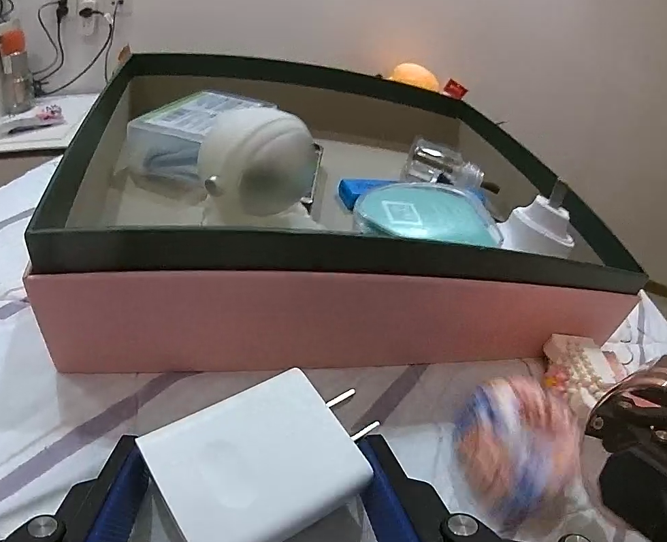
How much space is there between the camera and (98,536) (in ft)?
0.191

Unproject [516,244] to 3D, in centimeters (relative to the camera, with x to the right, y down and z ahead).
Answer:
(9.3, -1.6, 19.9)

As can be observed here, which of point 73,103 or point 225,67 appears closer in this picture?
point 225,67

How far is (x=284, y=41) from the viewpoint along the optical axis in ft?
3.698

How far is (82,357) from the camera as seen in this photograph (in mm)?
116

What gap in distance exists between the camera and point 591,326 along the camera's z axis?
19.1 cm

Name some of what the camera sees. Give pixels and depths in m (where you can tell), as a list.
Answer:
- clear jar [435,158]
- teal round case [421,212]: 0.189 m
- white plug adapter [540,223]: 0.194 m
- pink box [326,314]: 0.134 m
- white plug charger [258,475]: 0.085 m

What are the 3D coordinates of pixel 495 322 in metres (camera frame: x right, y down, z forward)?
(0.067, 0.019, 0.162)

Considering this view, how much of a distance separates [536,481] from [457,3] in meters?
1.418

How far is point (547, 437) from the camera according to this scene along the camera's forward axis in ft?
0.382

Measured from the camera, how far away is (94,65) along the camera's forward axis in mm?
1007

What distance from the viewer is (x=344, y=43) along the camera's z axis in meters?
1.164

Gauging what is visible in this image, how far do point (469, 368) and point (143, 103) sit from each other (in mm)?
275

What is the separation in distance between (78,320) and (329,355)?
0.279 ft

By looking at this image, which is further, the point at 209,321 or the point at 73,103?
the point at 73,103

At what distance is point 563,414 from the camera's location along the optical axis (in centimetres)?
12.0

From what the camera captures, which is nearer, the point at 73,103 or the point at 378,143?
the point at 378,143
